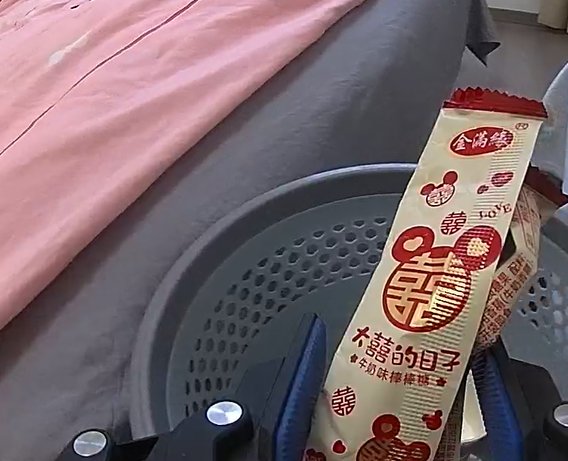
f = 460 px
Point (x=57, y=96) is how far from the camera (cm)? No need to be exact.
34 centimetres
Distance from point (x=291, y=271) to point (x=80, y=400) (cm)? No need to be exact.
17 centimetres
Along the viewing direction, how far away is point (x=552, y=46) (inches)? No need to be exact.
59 inches
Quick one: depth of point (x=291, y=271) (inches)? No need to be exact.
13 inches
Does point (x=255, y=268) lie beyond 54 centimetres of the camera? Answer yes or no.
no
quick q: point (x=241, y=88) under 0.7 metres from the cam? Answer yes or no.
yes
